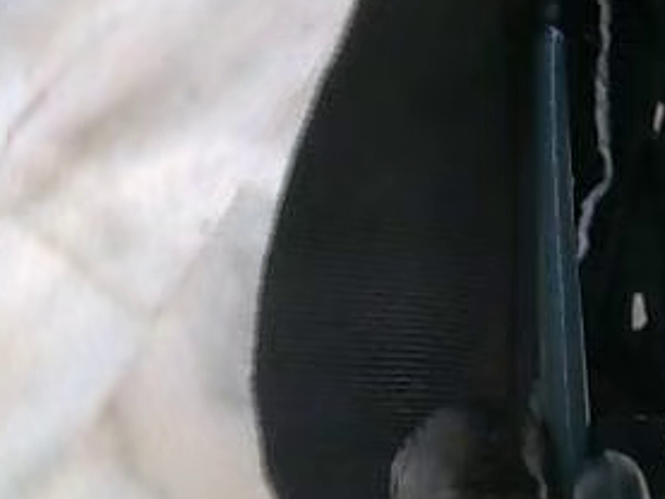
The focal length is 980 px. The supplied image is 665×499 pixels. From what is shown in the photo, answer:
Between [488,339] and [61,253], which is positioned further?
[61,253]

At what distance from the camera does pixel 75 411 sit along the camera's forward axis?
2.687ft

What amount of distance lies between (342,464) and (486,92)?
0.177 ft

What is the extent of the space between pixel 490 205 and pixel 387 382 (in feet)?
0.089

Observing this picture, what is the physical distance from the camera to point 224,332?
79.5 cm

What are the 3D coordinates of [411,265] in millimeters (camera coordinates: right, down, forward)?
(11, 2, 130)

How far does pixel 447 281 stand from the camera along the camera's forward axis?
0.127 meters

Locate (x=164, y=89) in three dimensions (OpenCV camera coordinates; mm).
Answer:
(-136, -130, 852)

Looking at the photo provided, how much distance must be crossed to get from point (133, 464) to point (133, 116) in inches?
11.31

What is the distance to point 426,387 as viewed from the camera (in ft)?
0.401

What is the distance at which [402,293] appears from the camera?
0.424ft

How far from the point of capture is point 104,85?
2.849ft

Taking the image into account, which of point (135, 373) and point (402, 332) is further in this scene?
point (135, 373)

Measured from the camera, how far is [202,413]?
78.9 centimetres

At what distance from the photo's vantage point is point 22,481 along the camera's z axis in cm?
82.2

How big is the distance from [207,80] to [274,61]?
0.059 metres

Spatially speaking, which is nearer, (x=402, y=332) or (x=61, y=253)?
(x=402, y=332)

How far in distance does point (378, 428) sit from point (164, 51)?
30.38 inches

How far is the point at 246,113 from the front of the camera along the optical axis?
0.828m

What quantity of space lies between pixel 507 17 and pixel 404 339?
0.161 feet

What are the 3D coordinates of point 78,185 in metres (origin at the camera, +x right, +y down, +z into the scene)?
(-0.208, -0.051, 0.856)
